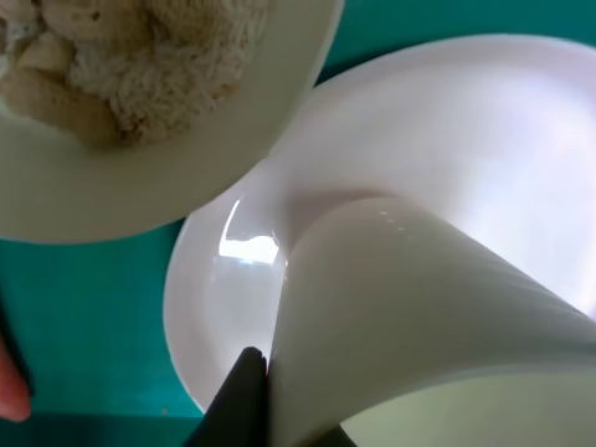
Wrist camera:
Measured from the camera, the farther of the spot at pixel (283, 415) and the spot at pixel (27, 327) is the spot at pixel (27, 327).
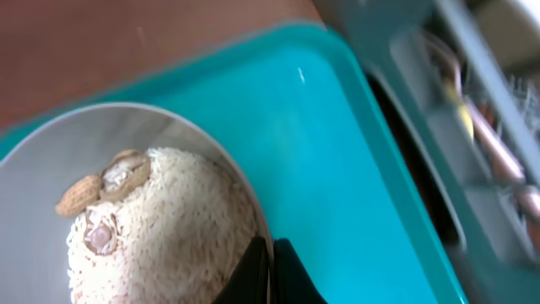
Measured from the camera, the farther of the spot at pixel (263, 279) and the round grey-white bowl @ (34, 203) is the round grey-white bowl @ (34, 203).
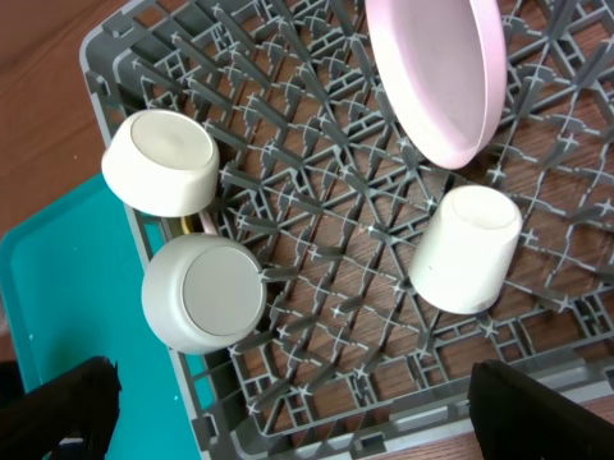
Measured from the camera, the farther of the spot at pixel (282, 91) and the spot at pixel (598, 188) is the spot at pixel (282, 91).
